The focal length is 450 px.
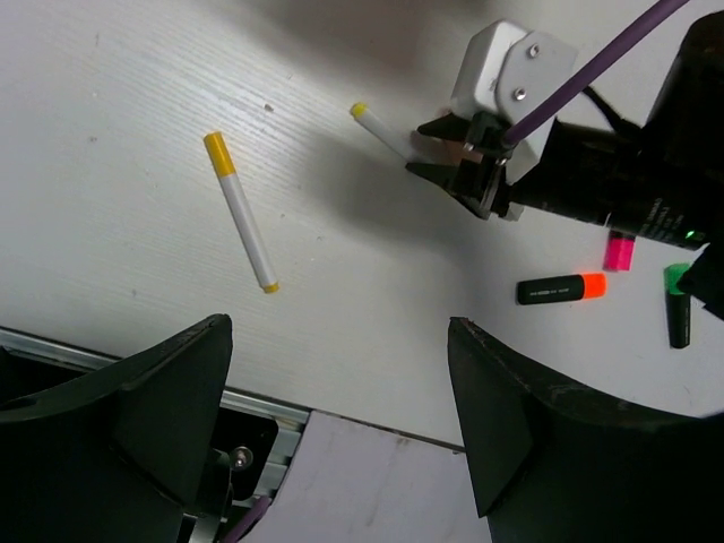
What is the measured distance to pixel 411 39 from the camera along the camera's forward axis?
1.193 feet

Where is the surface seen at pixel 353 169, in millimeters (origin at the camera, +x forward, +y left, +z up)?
(360, 0, 86)

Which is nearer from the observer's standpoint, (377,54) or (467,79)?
(467,79)

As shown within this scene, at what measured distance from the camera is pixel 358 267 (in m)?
0.37

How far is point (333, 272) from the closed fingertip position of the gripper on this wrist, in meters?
0.22

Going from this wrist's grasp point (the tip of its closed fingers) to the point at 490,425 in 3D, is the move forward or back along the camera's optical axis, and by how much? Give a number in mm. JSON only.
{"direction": "back", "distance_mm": 47}

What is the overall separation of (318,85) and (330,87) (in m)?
0.01

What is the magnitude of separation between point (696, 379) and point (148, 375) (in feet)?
2.28

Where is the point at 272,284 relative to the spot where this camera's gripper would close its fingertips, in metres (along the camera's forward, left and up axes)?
(0.194, 0.057, 0.010)

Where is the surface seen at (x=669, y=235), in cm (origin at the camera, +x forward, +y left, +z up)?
(25.1, -18.1, 2.3)

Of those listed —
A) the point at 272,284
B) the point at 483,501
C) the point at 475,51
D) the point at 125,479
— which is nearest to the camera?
the point at 125,479

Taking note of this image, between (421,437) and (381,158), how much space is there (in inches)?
10.20

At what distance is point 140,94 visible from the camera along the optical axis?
29.7 cm

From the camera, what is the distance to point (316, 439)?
375 millimetres

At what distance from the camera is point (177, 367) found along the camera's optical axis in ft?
0.34

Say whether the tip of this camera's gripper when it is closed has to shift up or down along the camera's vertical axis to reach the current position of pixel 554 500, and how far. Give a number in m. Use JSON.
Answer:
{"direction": "down", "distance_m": 0.019}

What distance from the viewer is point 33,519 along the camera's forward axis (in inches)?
2.49

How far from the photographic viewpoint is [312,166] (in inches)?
13.68

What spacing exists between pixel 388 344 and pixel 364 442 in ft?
0.30

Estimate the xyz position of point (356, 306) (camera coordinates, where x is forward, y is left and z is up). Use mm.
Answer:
(377, -3, -26)

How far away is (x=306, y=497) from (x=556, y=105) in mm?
349

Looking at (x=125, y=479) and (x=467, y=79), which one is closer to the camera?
(x=125, y=479)

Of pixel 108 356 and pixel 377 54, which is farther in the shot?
pixel 377 54

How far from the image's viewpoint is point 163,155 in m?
0.31

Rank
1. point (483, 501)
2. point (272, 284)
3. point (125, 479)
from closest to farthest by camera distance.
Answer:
point (125, 479) → point (483, 501) → point (272, 284)

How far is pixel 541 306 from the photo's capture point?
455 millimetres

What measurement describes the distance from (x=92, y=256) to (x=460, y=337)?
10.67 inches
